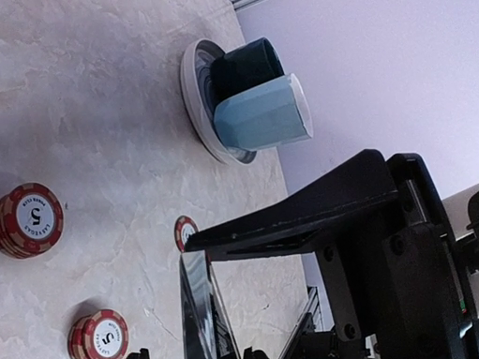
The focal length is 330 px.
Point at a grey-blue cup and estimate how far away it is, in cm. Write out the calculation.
Location: (264, 116)
Edge pixels: (254, 87), (268, 147)
Size in pixels = sqrt((268 - 254)^2 + (147 - 87)^2) = 62 px
Real size: about 7.4 cm
Depth = focal length * real size / size in pixels = 330 * 7.4 / 62 = 39.4 cm
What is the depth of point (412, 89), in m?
0.575
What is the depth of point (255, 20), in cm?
74.1
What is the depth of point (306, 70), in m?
0.696
